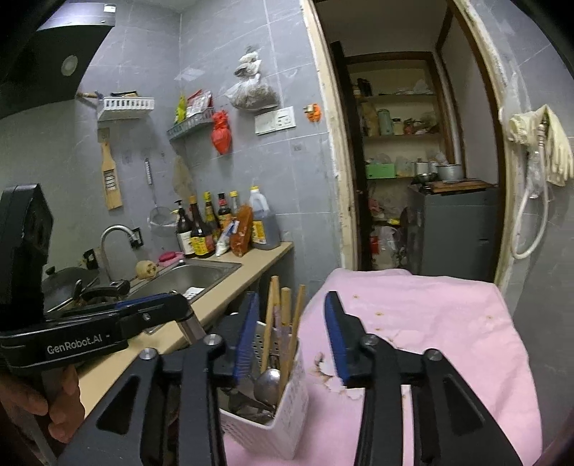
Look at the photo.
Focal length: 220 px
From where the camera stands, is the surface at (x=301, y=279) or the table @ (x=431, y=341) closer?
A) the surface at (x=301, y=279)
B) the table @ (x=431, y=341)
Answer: B
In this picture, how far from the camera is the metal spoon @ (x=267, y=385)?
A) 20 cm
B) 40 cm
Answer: A
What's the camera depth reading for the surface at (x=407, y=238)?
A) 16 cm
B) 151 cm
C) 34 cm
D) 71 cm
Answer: B
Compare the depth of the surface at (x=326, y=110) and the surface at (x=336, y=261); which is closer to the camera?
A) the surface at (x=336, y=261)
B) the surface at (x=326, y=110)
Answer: B
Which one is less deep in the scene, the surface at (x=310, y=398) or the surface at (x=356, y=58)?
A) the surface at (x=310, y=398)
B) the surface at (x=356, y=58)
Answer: A
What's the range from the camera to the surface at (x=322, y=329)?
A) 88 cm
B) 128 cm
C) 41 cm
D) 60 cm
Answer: C
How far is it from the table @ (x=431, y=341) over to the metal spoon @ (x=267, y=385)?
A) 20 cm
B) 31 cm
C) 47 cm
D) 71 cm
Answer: B
